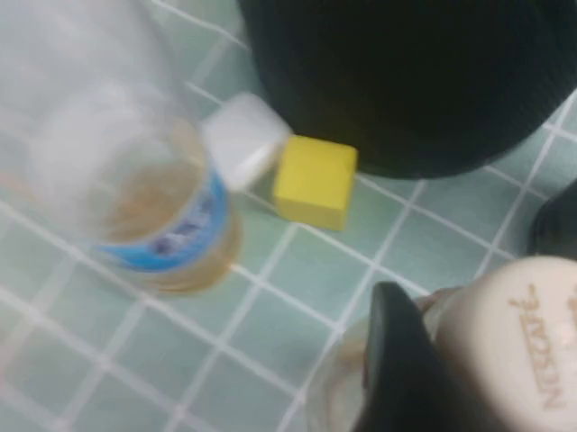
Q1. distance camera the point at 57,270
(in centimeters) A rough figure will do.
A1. It's 33 centimeters away.

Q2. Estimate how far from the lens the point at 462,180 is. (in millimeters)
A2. Approximately 327 millimeters.

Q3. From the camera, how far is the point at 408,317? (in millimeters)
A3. I'd say 98 millimeters.

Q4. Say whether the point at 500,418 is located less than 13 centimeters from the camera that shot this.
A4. Yes

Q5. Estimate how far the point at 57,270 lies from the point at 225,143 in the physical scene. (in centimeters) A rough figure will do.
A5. About 13 centimeters.

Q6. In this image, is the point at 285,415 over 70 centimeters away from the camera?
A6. No

